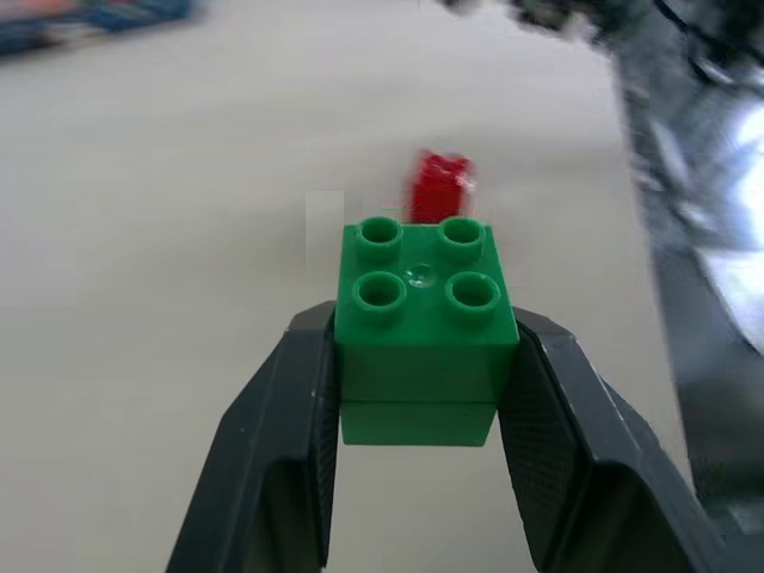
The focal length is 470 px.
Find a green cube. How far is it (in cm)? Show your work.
Pixel: (425, 328)
Edges: (334, 331), (516, 331)
Apparent span = 516 − 334 = 182 px
Actual span ≈ 3.0 cm
Distance from the camera = focal length × actual span / apparent span = 470 × 3.0 / 182 = 7.7 cm
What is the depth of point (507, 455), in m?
0.082
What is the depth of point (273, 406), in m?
0.063
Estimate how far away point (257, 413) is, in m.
0.063
